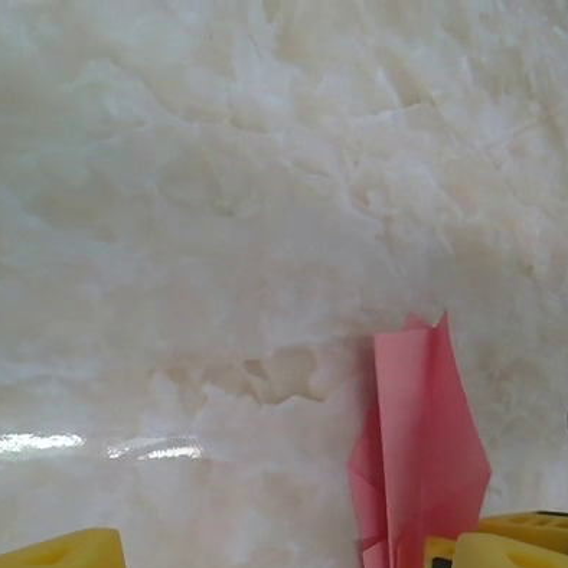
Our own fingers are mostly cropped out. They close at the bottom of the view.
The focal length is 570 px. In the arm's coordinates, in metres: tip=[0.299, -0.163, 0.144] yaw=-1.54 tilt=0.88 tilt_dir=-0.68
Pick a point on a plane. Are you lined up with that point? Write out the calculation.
Plane: at (417, 462)
Where the gripper would land if lowered vertically: (54, 498)
Gap right in the image ≈ 0.172 m
Gap up in the image ≈ 0.011 m
Image right, in the arm's axes = (cos(yaw), sin(yaw)) = (cos(-1.54), sin(-1.54)) = (0.031, -1.000)
Image up, in the arm's axes = (-sin(yaw), cos(yaw)) = (1.000, 0.031)
Move = gap right * image right + gap up * image up = 0.172 * (0.031, -1.000) + 0.011 * (1.000, 0.031) = (0.016, -0.172) m
Goal = tip + move = (0.299, -0.163) + (0.016, -0.172) = (0.315, -0.335) m
Distance to move = sqrt(0.016^2 + (-0.172)^2) = 0.173 m
Lined up (within 0.02 m)? 0.173 >= 0.02, so no
